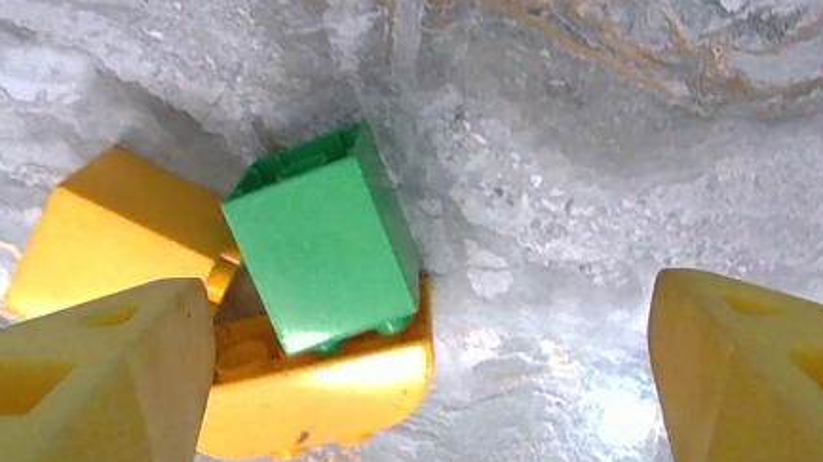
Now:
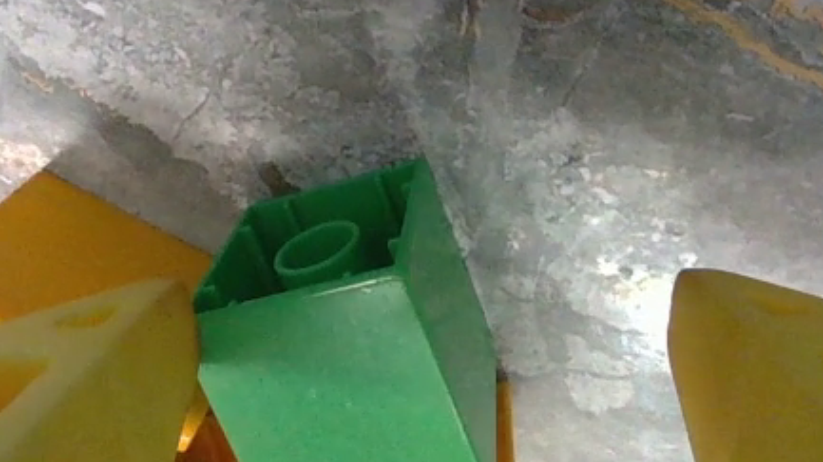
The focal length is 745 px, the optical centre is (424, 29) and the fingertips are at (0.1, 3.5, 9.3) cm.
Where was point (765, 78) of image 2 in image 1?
[568, 57]
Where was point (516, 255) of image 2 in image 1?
[428, 185]
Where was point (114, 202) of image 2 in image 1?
[162, 165]
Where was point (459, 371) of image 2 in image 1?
[390, 232]
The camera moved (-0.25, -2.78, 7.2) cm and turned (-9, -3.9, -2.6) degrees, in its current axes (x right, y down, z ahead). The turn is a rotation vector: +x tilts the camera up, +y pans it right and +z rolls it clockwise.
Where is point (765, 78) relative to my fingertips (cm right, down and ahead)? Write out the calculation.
In image 1: (568, 57)
Lens distortion: small
With the camera's turn undone = (568, 57) rotated by (9, 3.9, 2.6) degrees = (624, -53)
Shift in x = 624 - 765 = -141 px
Pixels from centre = 624 - 424 = 200 px
Depth = (focal length * move right - pixels from centre * move ahead) / shift = (745 * (-0.25) - 200 * 7.2) / (-141) = (-186.25 - 1440) / (-141) = -1626.25 / (-141) = 11.5 cm
Right of the camera = (x - centre x) * depth / focal length = (765 - 424) * 11.5 / 745 = 5.3 cm
Down from the camera = (y - centre y) * depth / focal length = (78 - 29) * 11.5 / 745 = 0.8 cm
From the fingertips = (right, down, depth) - fingertips = (5.3, 0.8, 11.5) - (0.1, 3.5, 9.3) = (5.2, -2.7, 2.2) cm
Would closing now pinch that exact spot? no
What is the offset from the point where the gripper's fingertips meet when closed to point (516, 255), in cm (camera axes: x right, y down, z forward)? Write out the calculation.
In image 1: (428, 185)
Lens distortion: small
With the camera's turn undone = (428, 185) rotated by (9, 3.9, 2.6) degrees = (474, 67)
Shift in y = 67 - 255 = -188 px
Pixels from centre = 67 - 29 = 38 px
Depth = (focal length * move down - pixels from centre * move ahead) / shift = (745 * (-2.78) - 38 * 7.2) / (-188) = (-2071.1 - 273.6) / (-188) = -2344.7 / (-188) = 12.5 cm
Right of the camera = (x - centre x) * depth / focal length = (516 - 424) * 12.5 / 745 = 1.5 cm
Down from the camera = (y - centre y) * depth / focal length = (255 - 29) * 12.5 / 745 = 3.8 cm
From the fingertips = (right, down, depth) - fingertips = (1.5, 3.8, 12.5) - (0.1, 3.5, 9.3) = (1.4, 0.3, 3.2) cm
Would closing now pinch that exact spot? no
